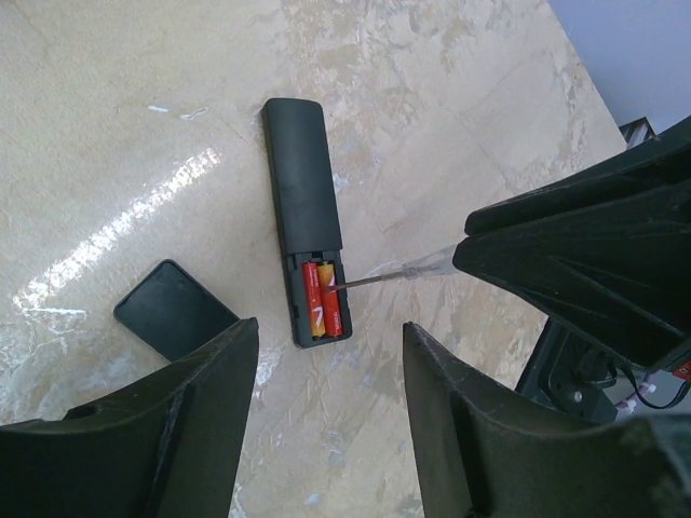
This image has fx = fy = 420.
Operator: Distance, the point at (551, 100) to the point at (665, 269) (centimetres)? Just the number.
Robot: 36.5
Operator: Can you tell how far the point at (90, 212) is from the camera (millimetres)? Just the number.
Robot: 202
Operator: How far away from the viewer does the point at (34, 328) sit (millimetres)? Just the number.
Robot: 185
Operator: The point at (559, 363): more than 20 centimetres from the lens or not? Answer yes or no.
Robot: yes
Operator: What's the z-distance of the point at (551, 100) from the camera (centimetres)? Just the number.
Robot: 43.3
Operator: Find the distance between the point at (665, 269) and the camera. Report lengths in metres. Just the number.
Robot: 0.129
